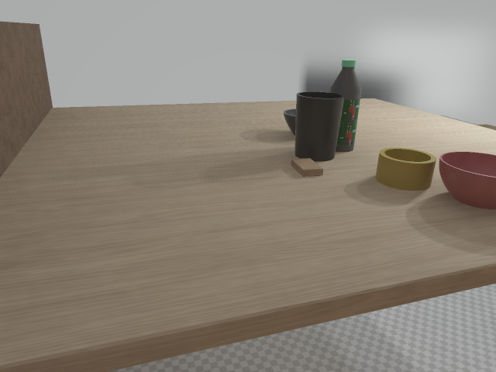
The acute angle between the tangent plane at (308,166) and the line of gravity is 88°.
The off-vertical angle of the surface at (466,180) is 11°.
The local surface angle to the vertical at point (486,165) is 16°.
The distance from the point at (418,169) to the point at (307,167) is 185 millimeters.
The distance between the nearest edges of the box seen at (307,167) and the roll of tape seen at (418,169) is 94 millimeters.
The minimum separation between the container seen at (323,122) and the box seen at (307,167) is 23 millimeters.
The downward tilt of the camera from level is 22°.
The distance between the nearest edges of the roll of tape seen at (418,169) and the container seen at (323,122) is 104 millimeters.
